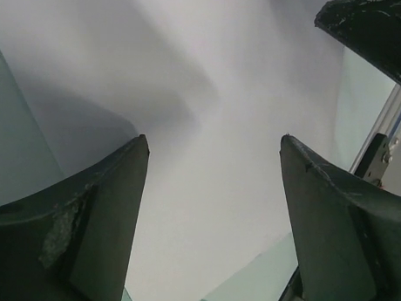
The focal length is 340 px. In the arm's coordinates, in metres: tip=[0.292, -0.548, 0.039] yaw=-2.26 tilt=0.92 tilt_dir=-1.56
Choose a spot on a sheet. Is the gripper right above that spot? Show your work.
Sheet: pixel (195, 44)
Where the gripper would land: (182, 127)
Error right in the picture: about 0.009 m
Error up in the picture: about 0.038 m
Picture right, in the arm's axes = (cos(yaw), sin(yaw)) = (cos(-2.26), sin(-2.26)) = (-0.636, -0.772)
Picture up, in the arm's axes = (-sin(yaw), cos(yaw)) = (0.772, -0.636)
Move = error right * picture right + error up * picture up = 0.009 * (-0.636, -0.772) + 0.038 * (0.772, -0.636) = (0.024, -0.031) m
New position = tip + move = (0.292, -0.548) + (0.024, -0.031) = (0.316, -0.579) m
Distance to move = sqrt(0.024^2 + (-0.031)^2) = 0.039 m
Lined up (within 0.02 m)? 0.039 >= 0.02, so no
